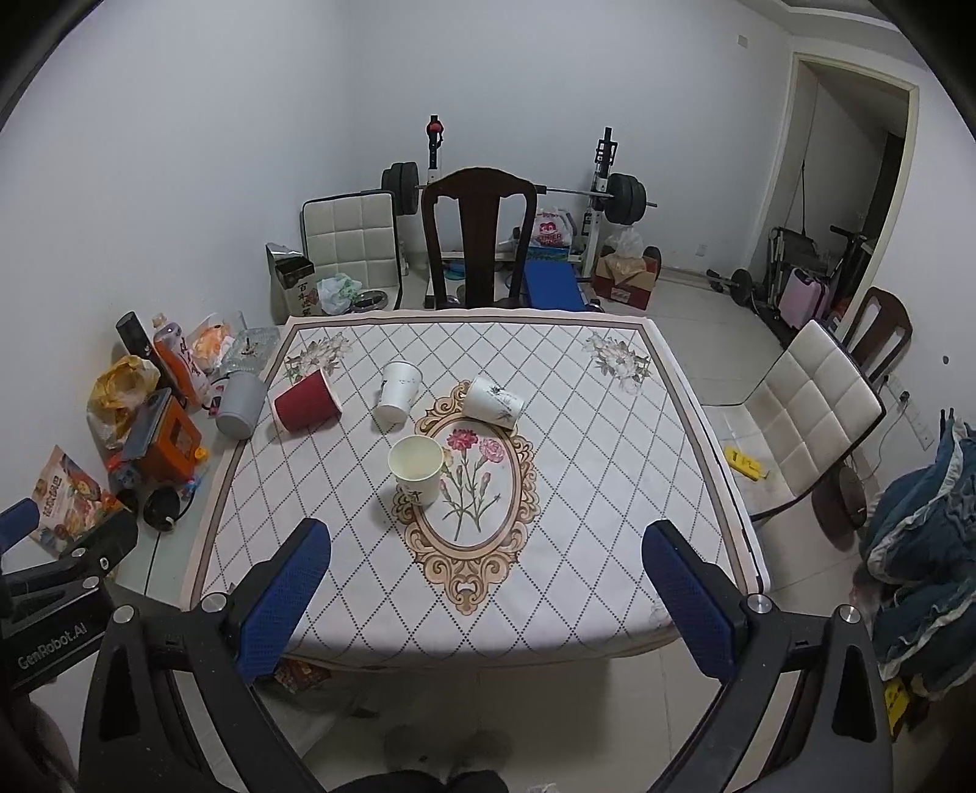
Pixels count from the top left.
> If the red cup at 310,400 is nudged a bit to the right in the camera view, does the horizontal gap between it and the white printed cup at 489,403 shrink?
yes
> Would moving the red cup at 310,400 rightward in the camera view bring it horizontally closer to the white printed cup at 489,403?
yes
